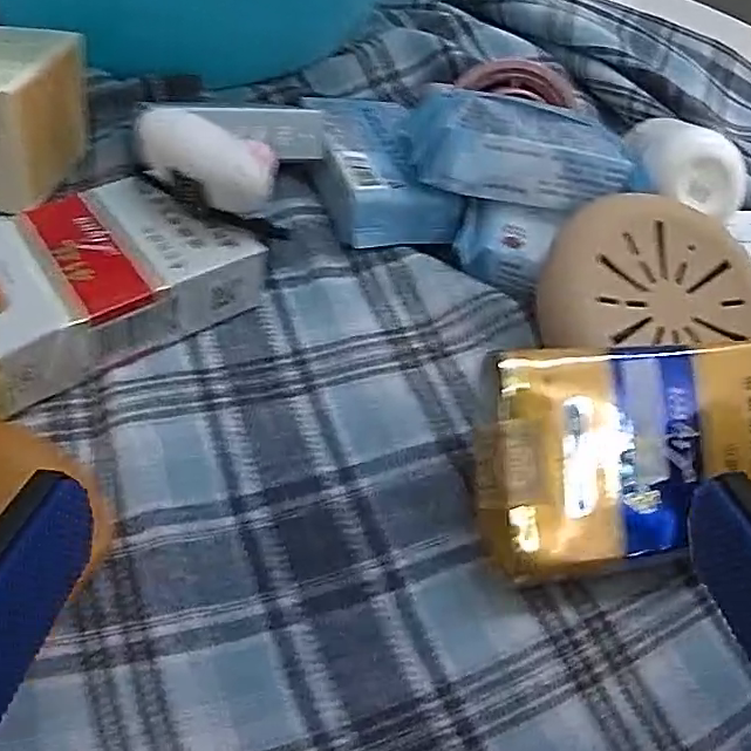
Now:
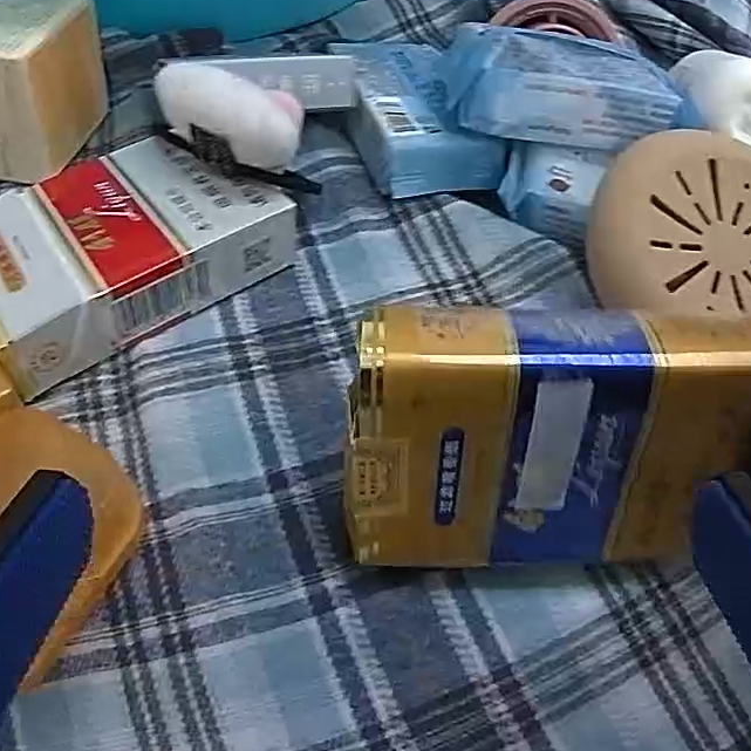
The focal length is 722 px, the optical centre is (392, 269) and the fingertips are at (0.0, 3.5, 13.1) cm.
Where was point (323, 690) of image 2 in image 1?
[277, 700]
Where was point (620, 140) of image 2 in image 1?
[573, 201]
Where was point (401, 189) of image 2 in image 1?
[363, 239]
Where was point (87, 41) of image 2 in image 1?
[73, 80]
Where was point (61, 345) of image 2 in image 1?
[38, 367]
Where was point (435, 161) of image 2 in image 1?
[396, 214]
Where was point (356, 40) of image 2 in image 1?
[327, 95]
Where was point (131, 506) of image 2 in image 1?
[101, 521]
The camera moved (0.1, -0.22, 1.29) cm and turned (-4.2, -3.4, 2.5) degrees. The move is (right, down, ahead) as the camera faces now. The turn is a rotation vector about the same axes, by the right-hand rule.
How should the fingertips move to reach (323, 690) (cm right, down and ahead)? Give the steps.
Same point in image 1: (277, 700)
Lens distortion: too large to triangulate
Depth ≈ 12.5 cm
Right of the camera ≈ -1.4 cm
Down from the camera ≈ 8.3 cm
From the fingertips = (right, down, depth) - fingertips = (-1.4, 8.3, 12.5) - (0.0, 3.5, 13.1) = (-1.4, 4.8, -0.6) cm
Is that point where the fingertips would close? no
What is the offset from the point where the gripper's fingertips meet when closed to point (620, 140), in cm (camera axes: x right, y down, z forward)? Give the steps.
Same point in image 1: (573, 201)
Lens distortion: small
Without the rotation = (573, 201) rotated by (4.2, 3.4, -2.5) degrees = (617, 136)
Shift in y = 136 - 140 = -4 px, too small to triangulate
Depth ≈ 21.7 cm
Right of the camera ≈ 7.2 cm
Down from the camera ≈ -4.1 cm
From the fingertips = (right, down, depth) - fingertips = (7.2, -4.1, 21.7) - (0.0, 3.5, 13.1) = (7.2, -7.6, 8.6) cm
Is that point where the fingertips would close? no
